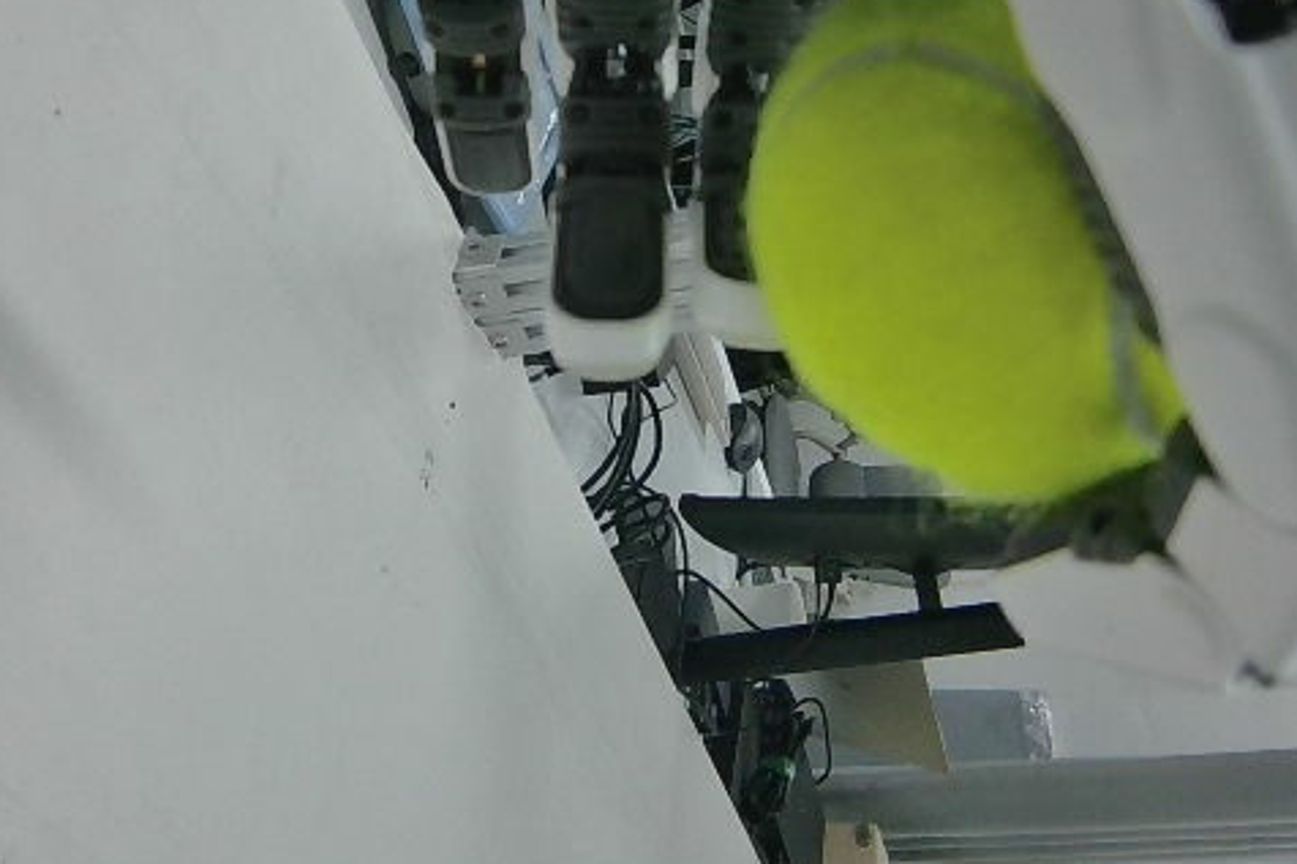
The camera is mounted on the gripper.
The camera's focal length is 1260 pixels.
Question: Let's figure out how wide the ball at pixel (933,279) is.
(A) 64 mm
(B) 31 mm
Answer: B

Question: How long is the ball at pixel (933,279) physically?
(A) 78 mm
(B) 49 mm
Answer: B

Question: What's the camera's distance to the ball at pixel (933,279)?
(A) 34 mm
(B) 199 mm
(C) 110 mm
(D) 61 mm
Answer: C

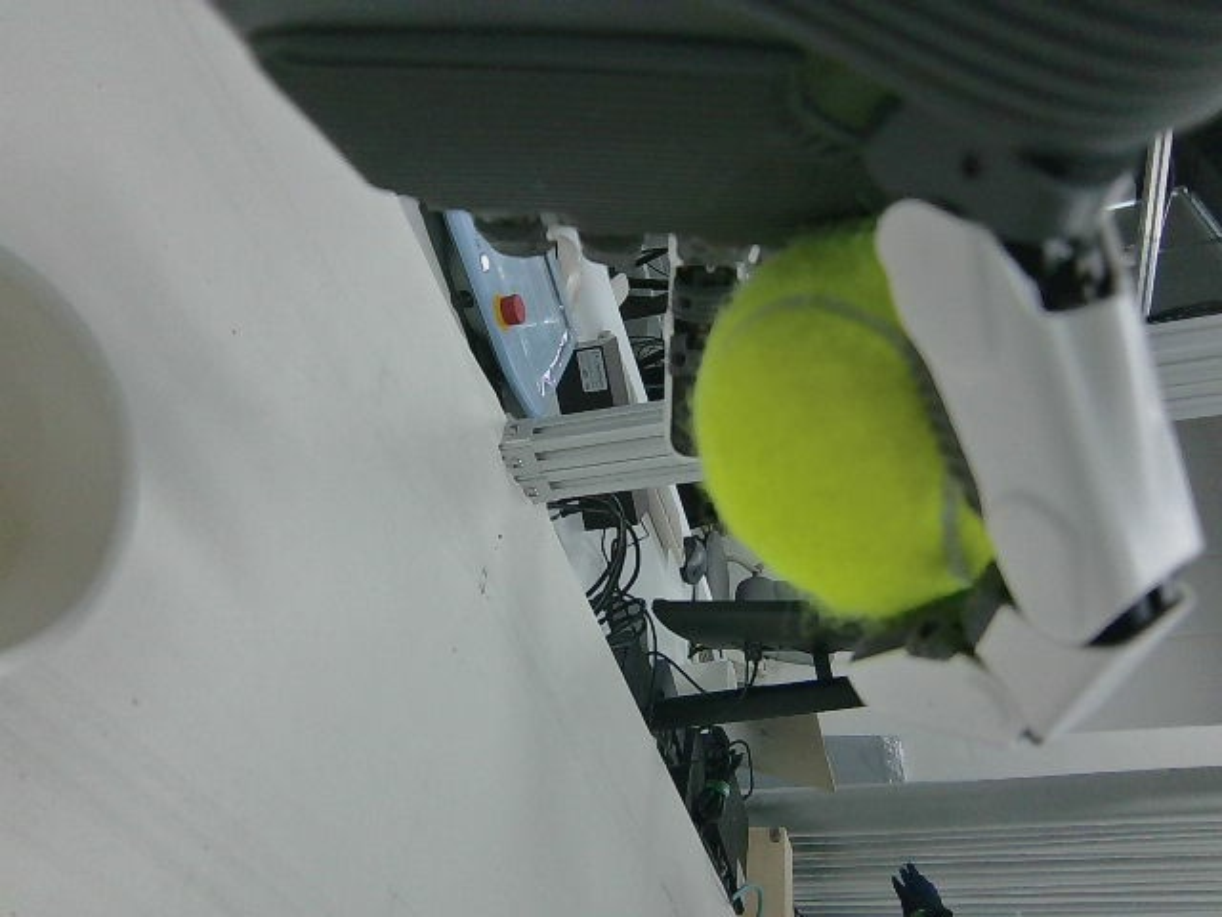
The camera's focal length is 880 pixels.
Question: What's the camera's distance to the ball at pixel (829,478)?
(A) 28 mm
(B) 56 mm
(C) 14 mm
(D) 111 mm
Answer: D

